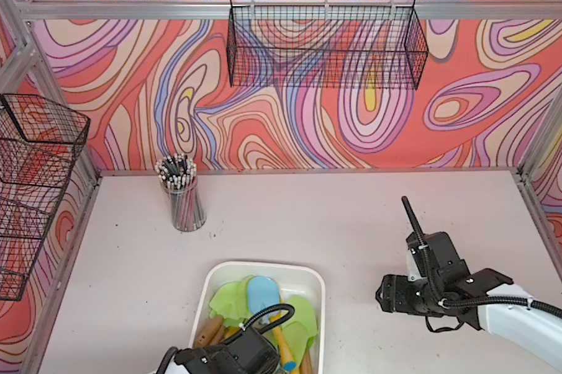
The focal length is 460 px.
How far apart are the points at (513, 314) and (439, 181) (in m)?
0.723
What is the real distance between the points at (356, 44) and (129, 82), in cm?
52.6
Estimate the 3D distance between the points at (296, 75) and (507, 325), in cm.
71.8
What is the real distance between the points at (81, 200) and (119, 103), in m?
0.300
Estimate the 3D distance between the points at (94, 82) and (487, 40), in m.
0.887
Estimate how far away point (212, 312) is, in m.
0.936
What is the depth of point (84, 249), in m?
1.077
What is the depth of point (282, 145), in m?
1.211
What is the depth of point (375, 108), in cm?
112.2
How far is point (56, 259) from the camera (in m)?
1.087
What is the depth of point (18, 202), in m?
0.939
